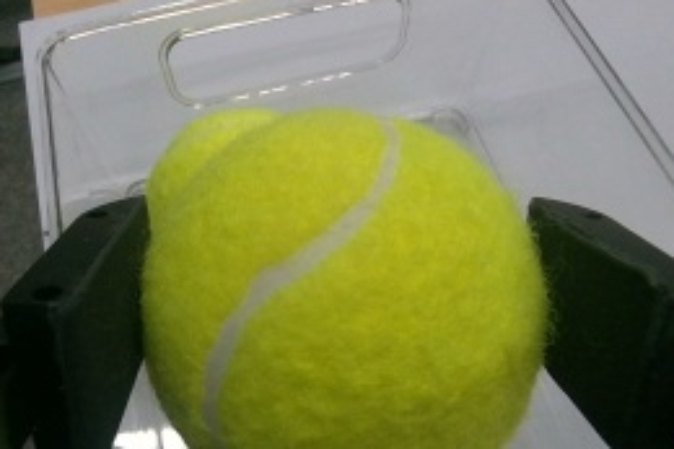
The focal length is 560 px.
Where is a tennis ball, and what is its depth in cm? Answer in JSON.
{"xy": [343, 284], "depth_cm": 7.6}
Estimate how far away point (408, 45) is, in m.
0.264
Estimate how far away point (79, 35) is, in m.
0.171
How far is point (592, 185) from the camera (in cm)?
22.8
